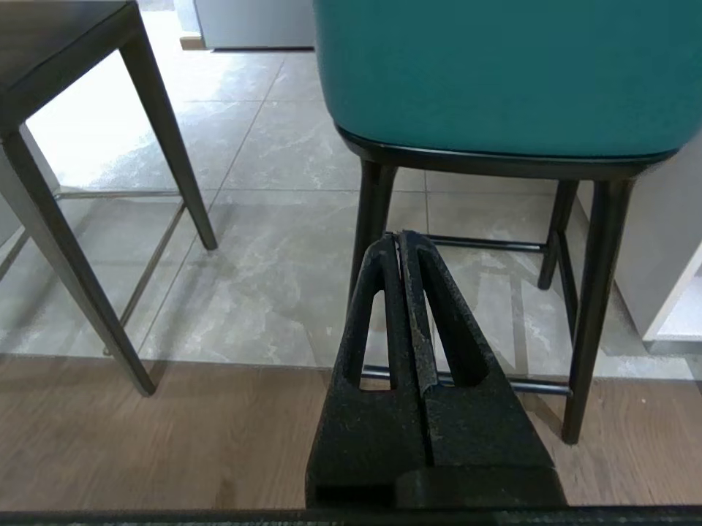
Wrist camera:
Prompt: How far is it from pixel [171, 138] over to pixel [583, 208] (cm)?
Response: 100.5

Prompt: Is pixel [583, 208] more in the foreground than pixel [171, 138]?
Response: No

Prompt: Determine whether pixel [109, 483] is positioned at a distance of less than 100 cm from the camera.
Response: Yes

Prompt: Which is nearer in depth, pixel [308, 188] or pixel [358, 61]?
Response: pixel [358, 61]

